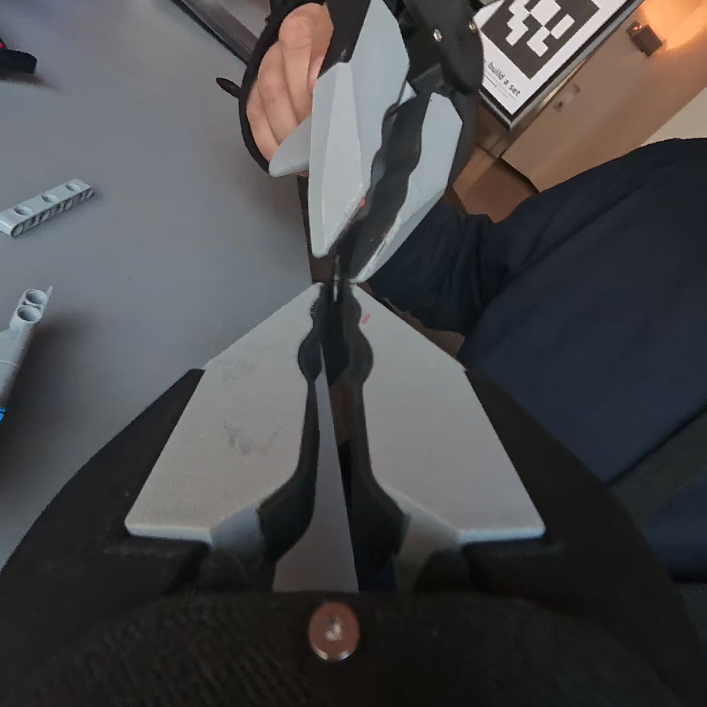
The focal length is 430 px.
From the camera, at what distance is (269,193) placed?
1.081ft

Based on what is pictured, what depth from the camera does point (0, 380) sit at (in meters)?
0.122

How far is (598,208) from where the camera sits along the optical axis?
0.301 m

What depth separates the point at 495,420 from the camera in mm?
85

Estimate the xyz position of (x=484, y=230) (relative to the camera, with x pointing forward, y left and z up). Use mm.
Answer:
(384, -117, 112)

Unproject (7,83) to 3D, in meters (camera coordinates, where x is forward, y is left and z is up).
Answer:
(0.229, 0.197, 0.155)

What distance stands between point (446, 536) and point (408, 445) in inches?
0.68

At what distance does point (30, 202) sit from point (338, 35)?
0.493 feet

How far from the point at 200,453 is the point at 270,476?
0.046 ft

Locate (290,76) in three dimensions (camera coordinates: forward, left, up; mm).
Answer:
(200, 31, 135)

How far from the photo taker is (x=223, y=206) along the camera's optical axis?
282mm

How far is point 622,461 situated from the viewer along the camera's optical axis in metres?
0.200

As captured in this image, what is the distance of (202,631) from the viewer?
0.051m

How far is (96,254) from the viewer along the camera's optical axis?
19.7 cm

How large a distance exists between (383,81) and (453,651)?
165 millimetres

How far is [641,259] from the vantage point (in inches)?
9.62
